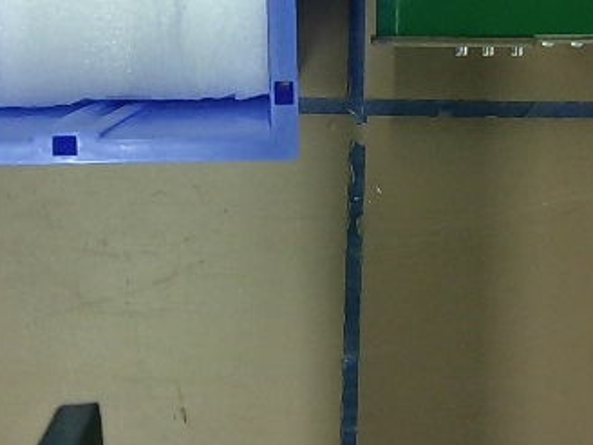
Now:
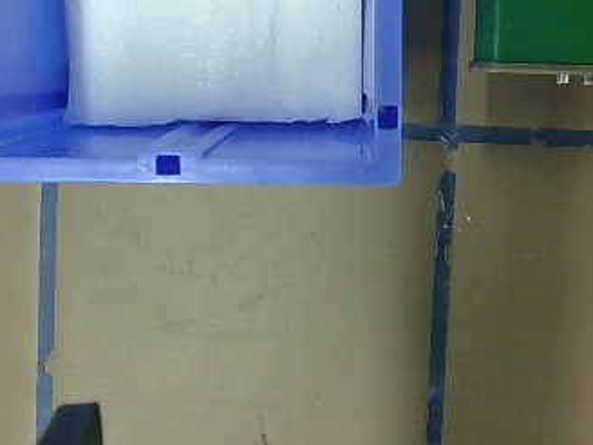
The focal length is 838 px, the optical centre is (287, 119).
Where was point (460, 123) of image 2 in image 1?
[368, 97]
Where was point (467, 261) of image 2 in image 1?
[378, 232]
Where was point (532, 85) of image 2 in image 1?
[437, 58]
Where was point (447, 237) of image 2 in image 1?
[358, 209]
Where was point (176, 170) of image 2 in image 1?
[72, 151]
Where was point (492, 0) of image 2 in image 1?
out of view
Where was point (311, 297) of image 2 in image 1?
[227, 272]
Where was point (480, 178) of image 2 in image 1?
[389, 150]
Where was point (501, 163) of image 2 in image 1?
[409, 135]
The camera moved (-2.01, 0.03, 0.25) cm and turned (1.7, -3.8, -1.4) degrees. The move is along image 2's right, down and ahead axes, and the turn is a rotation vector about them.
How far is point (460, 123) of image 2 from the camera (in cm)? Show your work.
In image 1: (368, 97)
Lens distortion: small
Corrected for the turn = (368, 97) rotated by (-1.7, 3.8, 1.4) degrees = (425, 124)
Disparity in x = 425 - 460 = -35 px
Pixels from centre = 425 - 287 = 138 px
Depth = (focal length · move right - pixels from centre · move ahead) / disparity = (838 · (-2.01) - 138 · 0.25) / (-35) = (-1684.38 - 34.5) / (-35) = -1718.88 / (-35) = 49.1 cm
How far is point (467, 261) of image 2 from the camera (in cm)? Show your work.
In image 1: (378, 232)
Lens distortion: small
Corrected for the turn = (378, 232) rotated by (-1.7, 3.8, 1.4) degrees = (432, 262)
Disparity in x = 432 - 467 = -35 px
Pixels from centre = 432 - 287 = 145 px
Depth = (focal length · move right - pixels from centre · move ahead) / disparity = (838 · (-2.01) - 145 · 0.25) / (-35) = (-1684.38 - 36.25) / (-35) = -1720.63 / (-35) = 49.2 cm
